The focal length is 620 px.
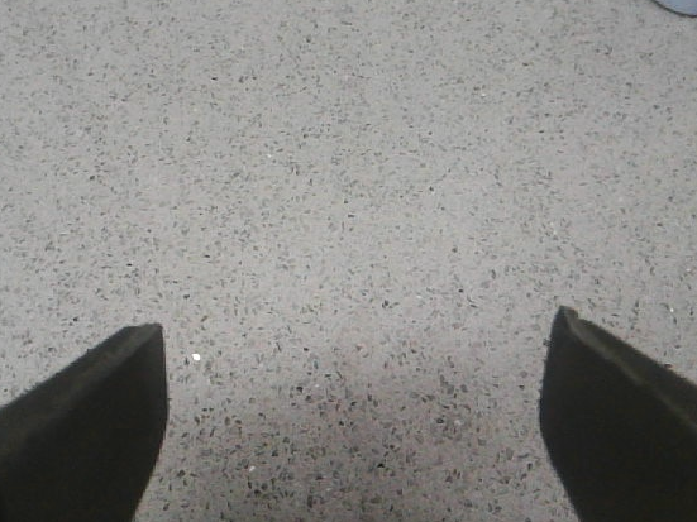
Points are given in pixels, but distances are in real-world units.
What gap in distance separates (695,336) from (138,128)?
0.271m

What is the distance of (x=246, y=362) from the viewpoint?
25.9cm

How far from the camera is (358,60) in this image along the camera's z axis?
1.066 feet

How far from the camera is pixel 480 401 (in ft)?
0.826

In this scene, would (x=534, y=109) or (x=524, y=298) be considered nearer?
(x=524, y=298)

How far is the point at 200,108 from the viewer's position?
312 millimetres

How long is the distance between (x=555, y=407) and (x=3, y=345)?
0.236 metres

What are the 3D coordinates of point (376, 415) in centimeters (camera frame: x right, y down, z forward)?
(1.1, 6.1, 25.0)

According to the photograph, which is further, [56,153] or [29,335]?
[56,153]

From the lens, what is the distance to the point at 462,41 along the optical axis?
330 mm

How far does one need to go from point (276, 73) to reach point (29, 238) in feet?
0.468

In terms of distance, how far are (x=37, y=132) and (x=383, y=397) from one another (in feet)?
0.696

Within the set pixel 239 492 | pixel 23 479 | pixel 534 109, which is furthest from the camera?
pixel 534 109

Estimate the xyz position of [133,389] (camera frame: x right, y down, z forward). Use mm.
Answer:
(-33, 19, 97)

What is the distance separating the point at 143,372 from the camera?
0.100 m

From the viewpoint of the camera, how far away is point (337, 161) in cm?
29.8

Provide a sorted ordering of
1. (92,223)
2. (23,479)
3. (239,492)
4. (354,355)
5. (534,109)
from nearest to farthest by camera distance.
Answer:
(23,479), (239,492), (354,355), (92,223), (534,109)

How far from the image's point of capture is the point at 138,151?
30.1 centimetres

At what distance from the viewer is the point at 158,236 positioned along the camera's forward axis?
282mm

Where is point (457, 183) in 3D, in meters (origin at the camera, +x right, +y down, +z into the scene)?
(0.052, -0.037, 0.293)

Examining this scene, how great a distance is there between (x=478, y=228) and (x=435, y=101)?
0.074 metres

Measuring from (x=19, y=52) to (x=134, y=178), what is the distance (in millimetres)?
108

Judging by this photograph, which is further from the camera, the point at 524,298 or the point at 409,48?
the point at 409,48
